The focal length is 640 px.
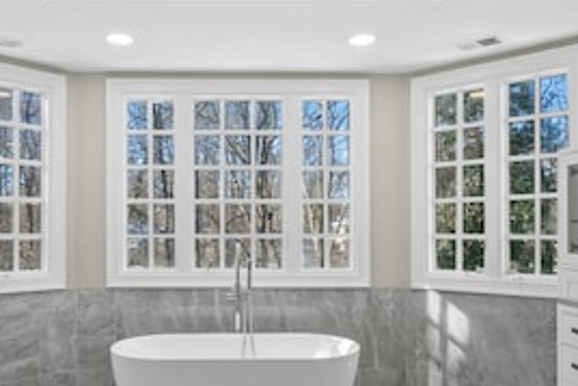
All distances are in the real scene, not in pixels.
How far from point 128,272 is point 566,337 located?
9.90ft

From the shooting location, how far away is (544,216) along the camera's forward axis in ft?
14.3

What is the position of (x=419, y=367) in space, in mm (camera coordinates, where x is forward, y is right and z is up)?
(4765, 962, -1310)

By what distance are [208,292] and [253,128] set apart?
1309 millimetres

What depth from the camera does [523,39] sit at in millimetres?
4209

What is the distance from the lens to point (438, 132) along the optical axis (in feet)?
16.1

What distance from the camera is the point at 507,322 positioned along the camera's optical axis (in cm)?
435

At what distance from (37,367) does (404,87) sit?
11.3 ft

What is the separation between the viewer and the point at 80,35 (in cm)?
393

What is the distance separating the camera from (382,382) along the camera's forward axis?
188 inches

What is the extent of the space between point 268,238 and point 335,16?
188 centimetres

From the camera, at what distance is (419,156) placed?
4919 millimetres

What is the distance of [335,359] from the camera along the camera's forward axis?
138 inches

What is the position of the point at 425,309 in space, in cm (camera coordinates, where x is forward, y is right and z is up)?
(480, 101, -88)

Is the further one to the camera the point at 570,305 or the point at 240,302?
the point at 240,302

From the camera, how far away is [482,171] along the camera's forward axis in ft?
15.3

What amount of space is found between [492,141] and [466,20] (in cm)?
106

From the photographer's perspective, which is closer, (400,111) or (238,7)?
(238,7)

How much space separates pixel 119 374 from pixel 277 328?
5.05 feet

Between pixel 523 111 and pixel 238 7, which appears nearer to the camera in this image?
pixel 238 7

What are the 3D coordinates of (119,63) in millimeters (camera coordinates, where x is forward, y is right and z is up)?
(4590, -1232, 927)
